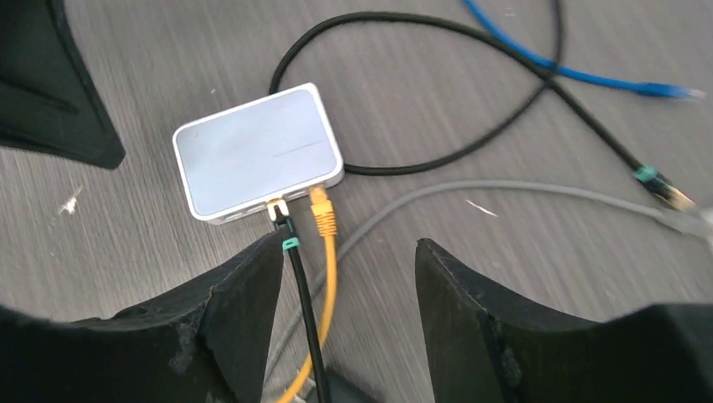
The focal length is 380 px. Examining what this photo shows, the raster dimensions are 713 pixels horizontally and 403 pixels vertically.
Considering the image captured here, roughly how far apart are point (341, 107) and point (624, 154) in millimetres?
228

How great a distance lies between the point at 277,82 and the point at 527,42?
0.699 ft

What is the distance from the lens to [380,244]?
275 mm

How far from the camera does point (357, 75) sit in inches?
11.96

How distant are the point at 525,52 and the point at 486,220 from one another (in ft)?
0.486

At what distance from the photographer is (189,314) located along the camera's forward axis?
0.072m

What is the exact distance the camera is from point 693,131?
0.320 meters

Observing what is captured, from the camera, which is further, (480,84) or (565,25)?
(565,25)

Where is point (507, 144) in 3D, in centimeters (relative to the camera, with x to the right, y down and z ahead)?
(11.9, -4.5, 30.2)

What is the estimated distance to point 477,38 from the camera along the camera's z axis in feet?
1.054

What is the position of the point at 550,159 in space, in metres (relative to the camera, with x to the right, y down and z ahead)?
(0.153, -0.033, 0.302)

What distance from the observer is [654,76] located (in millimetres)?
329

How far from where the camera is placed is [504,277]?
0.910 feet

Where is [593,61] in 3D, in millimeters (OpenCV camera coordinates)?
(203, -120, 327)

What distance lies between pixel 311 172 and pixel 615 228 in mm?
236

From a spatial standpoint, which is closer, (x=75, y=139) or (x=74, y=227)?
(x=75, y=139)

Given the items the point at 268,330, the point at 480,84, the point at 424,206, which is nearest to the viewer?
the point at 268,330

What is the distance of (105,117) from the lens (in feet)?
0.584

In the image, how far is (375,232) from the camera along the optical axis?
27.7 centimetres

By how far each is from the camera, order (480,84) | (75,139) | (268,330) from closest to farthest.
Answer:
(268,330)
(75,139)
(480,84)

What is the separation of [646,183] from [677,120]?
71 mm

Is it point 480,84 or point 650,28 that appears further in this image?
point 650,28

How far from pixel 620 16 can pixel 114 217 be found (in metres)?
0.447
